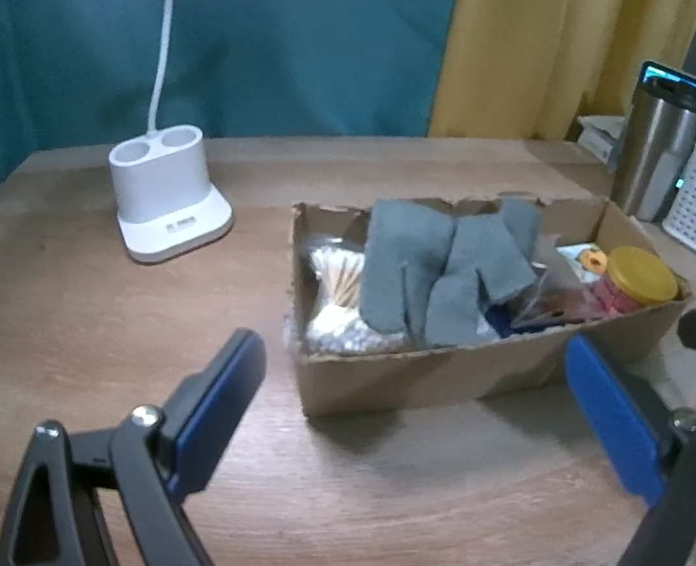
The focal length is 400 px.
<question>Say the depth of the spot at (371, 270). Roughly is fine.</question>
<answer>About 21 cm.</answer>
<question>Say the depth of the spot at (656, 326). Roughly is fine.</question>
<answer>About 20 cm.</answer>
<question>Say the depth of the spot at (284, 226). Roughly is fine.</question>
<answer>About 35 cm.</answer>
<question>Say the depth of the spot at (367, 87). Roughly is fine.</question>
<answer>About 44 cm.</answer>
<question>Say the depth of the spot at (313, 537). Roughly is fine.</question>
<answer>About 17 cm.</answer>
<question>Say the depth of the spot at (570, 454). Roughly is fine.</question>
<answer>About 19 cm.</answer>
<question>Where along the depth axis is the spot at (673, 255), counting from the camera? Roughly is fine.</question>
<answer>About 32 cm.</answer>
